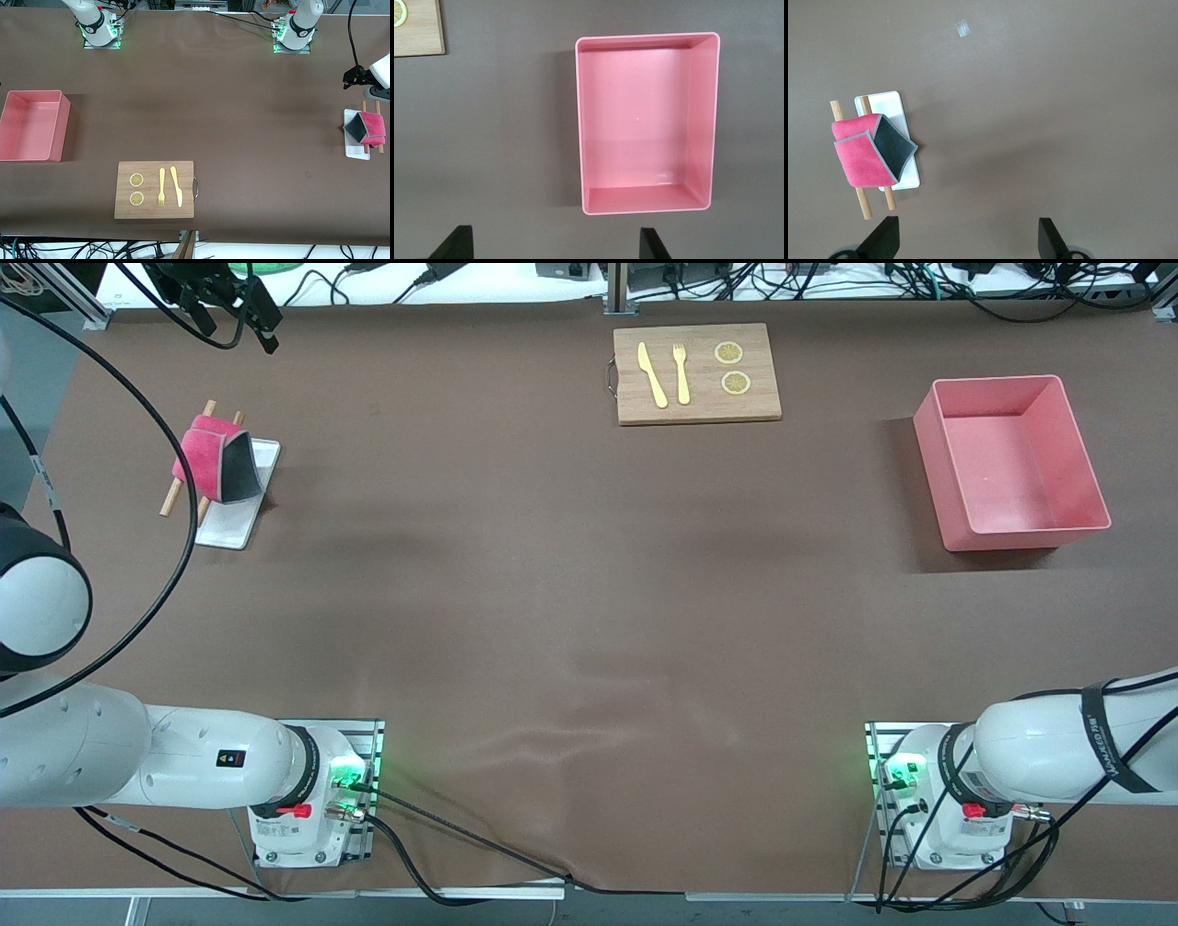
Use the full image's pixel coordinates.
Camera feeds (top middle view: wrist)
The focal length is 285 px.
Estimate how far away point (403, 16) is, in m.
0.542
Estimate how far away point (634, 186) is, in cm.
62.4
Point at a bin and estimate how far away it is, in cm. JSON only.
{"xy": [647, 123], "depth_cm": 59.6}
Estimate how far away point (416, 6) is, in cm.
53.9
